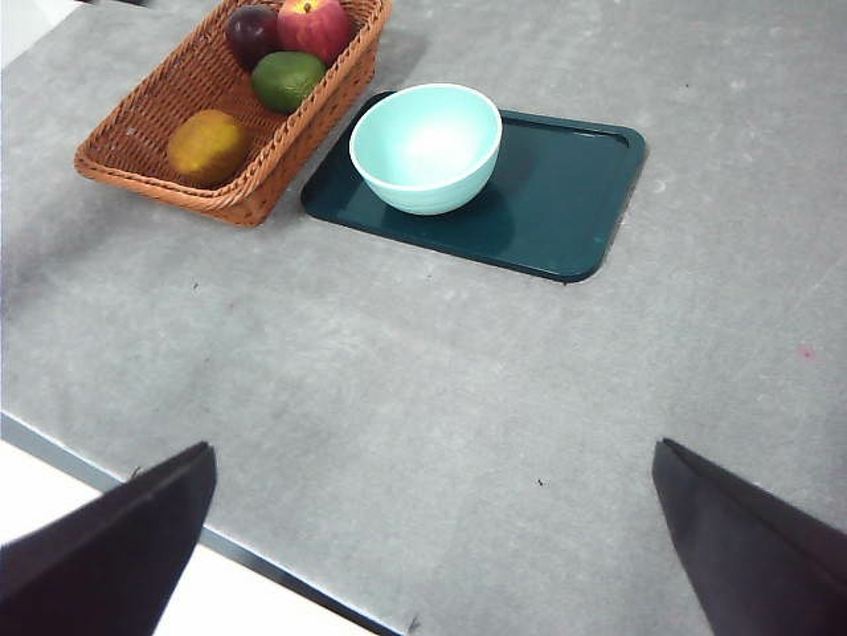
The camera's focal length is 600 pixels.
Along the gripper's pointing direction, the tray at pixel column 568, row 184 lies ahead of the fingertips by 15.3 inches.
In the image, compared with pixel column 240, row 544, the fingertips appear higher.
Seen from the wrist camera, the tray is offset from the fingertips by 4.3 inches right.
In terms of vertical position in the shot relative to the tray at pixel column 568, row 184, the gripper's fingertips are further down.
